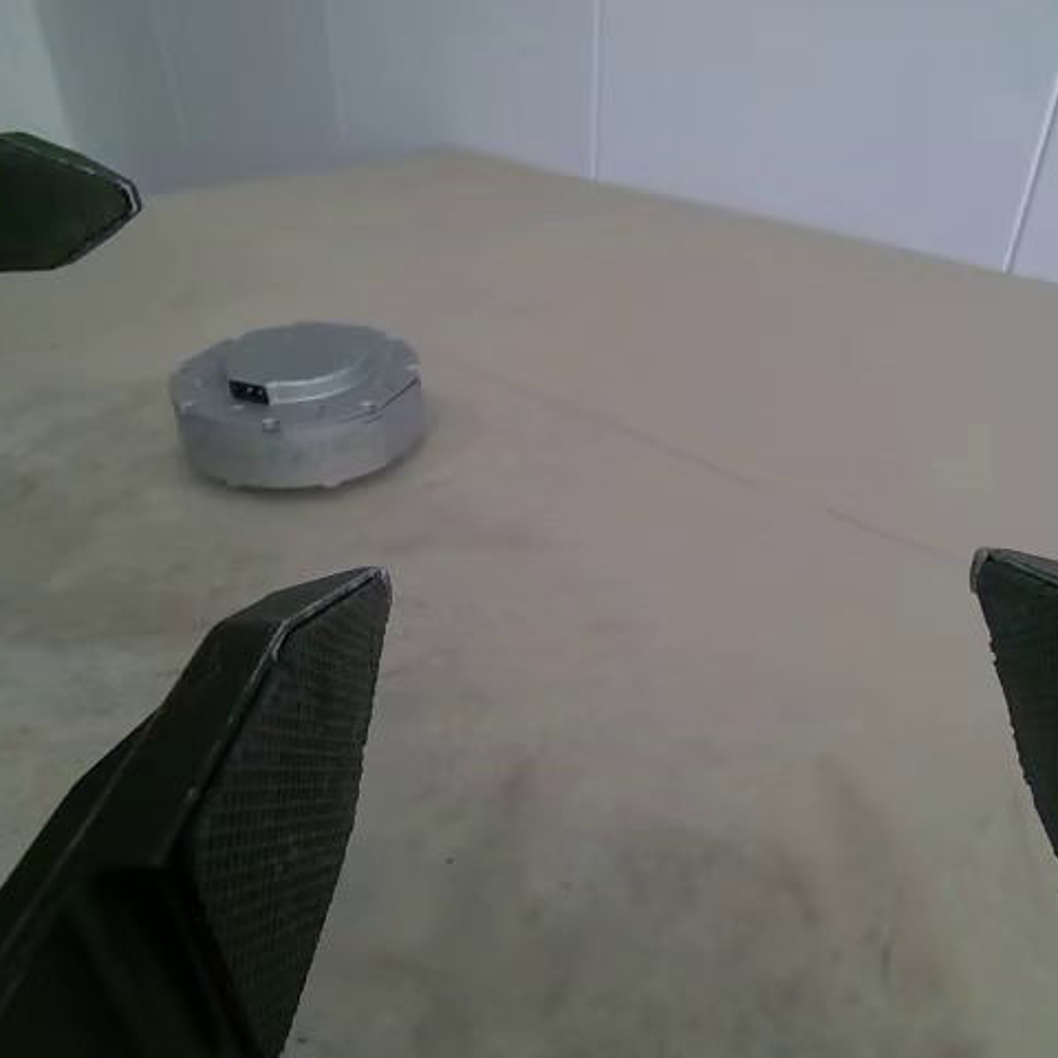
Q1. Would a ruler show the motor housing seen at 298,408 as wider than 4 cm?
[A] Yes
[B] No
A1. A

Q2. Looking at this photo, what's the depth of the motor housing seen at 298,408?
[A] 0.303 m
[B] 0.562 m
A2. A

